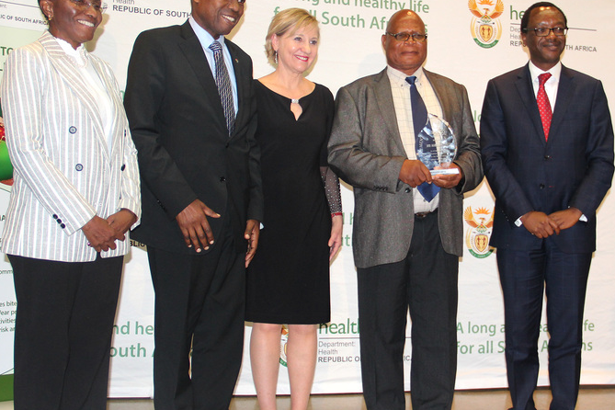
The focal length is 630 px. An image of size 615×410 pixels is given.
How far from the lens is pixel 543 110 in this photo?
2991 millimetres

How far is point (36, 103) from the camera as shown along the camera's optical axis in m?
2.16

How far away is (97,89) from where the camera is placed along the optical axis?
92.9 inches

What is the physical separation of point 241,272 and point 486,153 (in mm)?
1333

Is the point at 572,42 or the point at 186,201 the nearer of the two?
the point at 186,201

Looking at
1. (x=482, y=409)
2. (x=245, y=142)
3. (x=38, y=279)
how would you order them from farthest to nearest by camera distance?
(x=482, y=409) → (x=245, y=142) → (x=38, y=279)

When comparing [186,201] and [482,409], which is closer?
[186,201]

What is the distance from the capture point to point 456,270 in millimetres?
2996

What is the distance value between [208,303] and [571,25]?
3253 millimetres

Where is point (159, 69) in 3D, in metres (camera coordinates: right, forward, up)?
(-0.57, 2.44, 0.52)

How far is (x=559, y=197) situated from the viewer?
9.59 ft

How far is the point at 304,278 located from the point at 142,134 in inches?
38.4

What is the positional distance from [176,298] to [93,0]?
1166mm

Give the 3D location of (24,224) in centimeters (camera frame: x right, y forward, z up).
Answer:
(-96, 216, -7)

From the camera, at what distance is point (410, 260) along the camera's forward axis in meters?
2.92

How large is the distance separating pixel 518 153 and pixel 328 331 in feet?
5.60

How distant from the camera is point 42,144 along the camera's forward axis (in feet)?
7.20

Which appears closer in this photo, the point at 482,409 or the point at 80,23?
the point at 80,23

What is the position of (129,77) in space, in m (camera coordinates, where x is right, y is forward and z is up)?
(-0.70, 2.47, 0.50)

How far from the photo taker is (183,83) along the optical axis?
8.05 ft

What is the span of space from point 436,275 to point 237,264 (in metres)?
0.94

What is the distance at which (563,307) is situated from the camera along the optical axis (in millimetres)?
2913

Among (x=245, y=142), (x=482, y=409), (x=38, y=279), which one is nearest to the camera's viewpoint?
(x=38, y=279)
